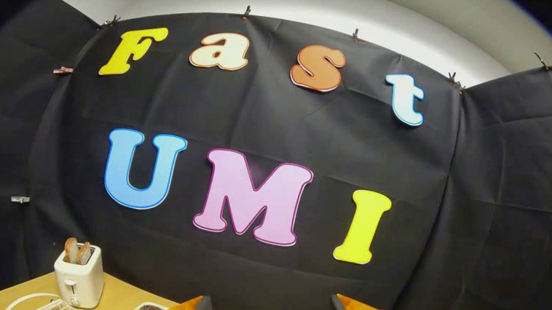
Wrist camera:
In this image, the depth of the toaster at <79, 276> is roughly 39 centimeters.
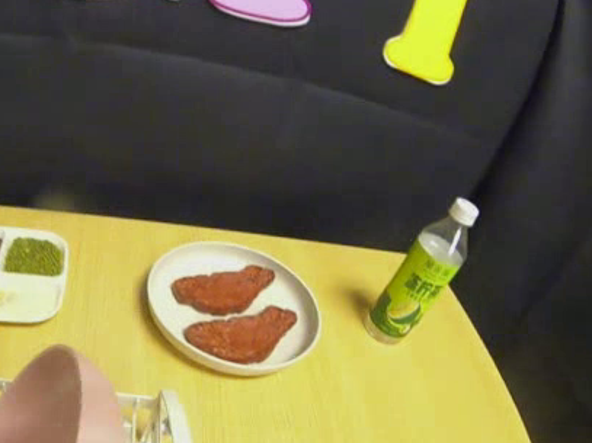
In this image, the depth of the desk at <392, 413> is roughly 48 centimeters.
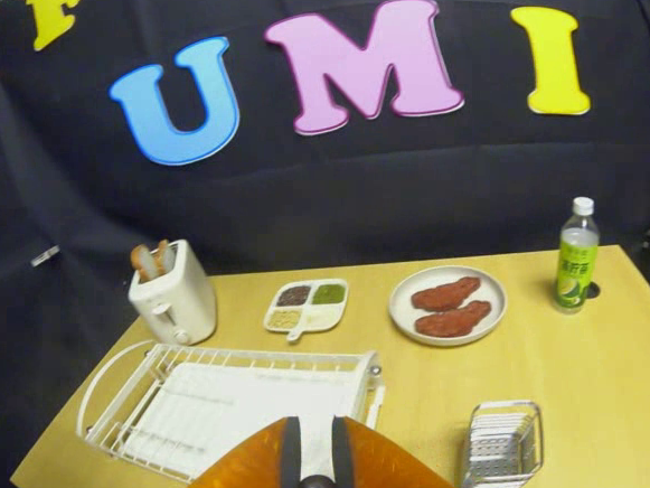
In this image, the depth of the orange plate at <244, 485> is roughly 8 centimeters.
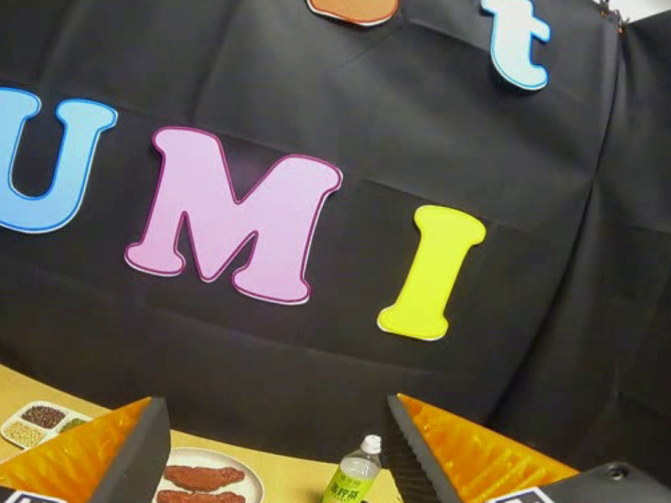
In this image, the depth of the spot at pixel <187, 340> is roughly 79 centimeters.
